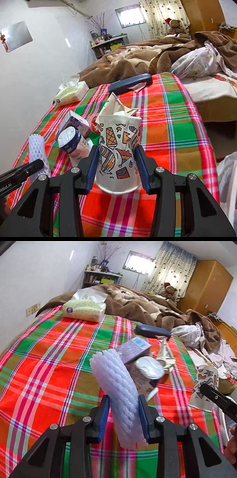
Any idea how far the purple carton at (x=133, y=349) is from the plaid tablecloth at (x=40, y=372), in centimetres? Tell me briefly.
That's roughly 17.4 centimetres.
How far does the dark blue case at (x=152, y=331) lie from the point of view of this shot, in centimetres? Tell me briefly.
Its depth is about 36.0 centimetres.
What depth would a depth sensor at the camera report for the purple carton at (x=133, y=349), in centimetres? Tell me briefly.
Depth: 18.7 centimetres.
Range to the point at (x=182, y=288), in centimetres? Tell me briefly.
I'd say 184.5 centimetres.
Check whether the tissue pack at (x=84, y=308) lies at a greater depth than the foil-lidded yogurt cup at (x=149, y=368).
yes
